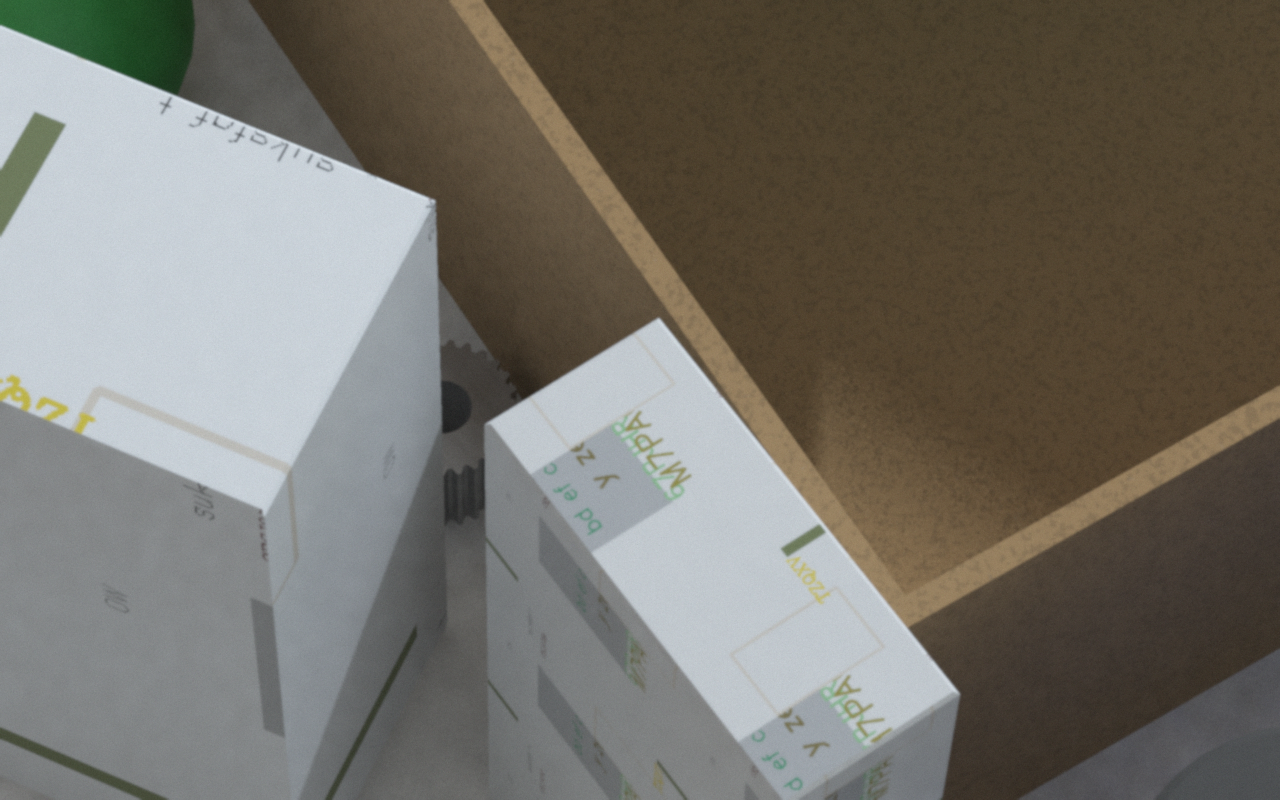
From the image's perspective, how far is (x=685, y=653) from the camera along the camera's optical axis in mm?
919

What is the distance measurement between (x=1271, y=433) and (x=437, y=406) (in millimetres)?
155

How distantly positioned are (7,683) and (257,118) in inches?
6.68

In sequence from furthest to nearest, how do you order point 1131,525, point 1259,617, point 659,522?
point 1259,617
point 1131,525
point 659,522

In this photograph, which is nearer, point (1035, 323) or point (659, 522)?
point (659, 522)

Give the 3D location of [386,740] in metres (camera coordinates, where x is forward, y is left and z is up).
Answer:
(1.089, 0.051, -0.069)

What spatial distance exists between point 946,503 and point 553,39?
13.8 cm

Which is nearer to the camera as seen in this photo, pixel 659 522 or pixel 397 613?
pixel 659 522

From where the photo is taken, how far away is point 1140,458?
3.670 ft

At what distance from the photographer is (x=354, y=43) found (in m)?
1.11

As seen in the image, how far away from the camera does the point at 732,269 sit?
1138mm

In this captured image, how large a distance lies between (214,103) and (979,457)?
0.18m

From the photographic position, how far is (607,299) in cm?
103.2

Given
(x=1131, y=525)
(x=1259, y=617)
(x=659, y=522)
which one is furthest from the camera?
(x=1259, y=617)

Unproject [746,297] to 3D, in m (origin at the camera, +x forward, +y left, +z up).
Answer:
(1.134, -0.022, 0.022)

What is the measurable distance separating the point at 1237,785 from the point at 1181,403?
0.632 feet

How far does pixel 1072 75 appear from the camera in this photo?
1161 mm

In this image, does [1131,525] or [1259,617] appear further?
[1259,617]

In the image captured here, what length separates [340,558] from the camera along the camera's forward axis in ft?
3.23

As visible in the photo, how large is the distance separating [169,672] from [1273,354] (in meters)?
0.26

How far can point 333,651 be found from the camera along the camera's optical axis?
1.01 meters

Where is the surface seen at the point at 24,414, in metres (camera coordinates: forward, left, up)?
(0.926, 0.106, -0.002)

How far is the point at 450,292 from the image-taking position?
1.14 meters
